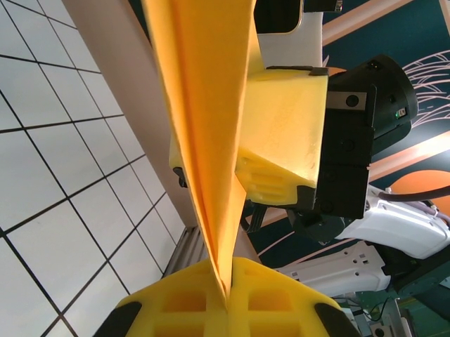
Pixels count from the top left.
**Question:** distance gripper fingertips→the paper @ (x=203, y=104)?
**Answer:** The gap is 6.1 centimetres.

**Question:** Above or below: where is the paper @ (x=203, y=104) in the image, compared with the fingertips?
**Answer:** In the image, the paper @ (x=203, y=104) is above the fingertips.

